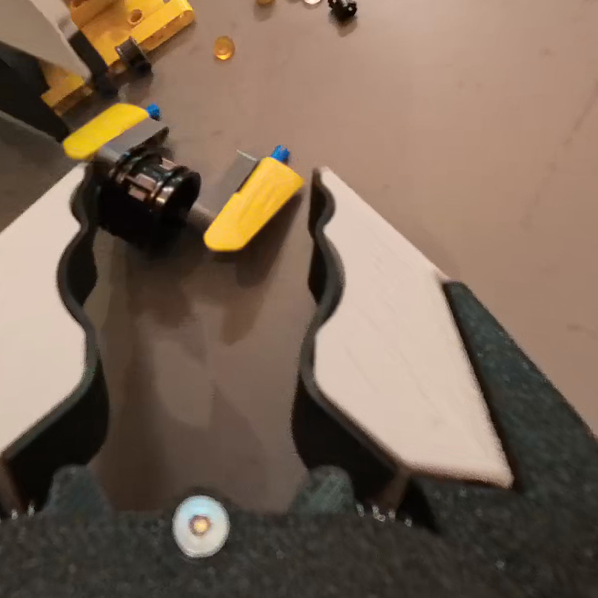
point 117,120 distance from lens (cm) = 15.3
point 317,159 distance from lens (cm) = 15.7
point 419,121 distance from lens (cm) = 15.3
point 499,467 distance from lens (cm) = 7.1
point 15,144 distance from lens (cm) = 17.7
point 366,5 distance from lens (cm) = 15.8
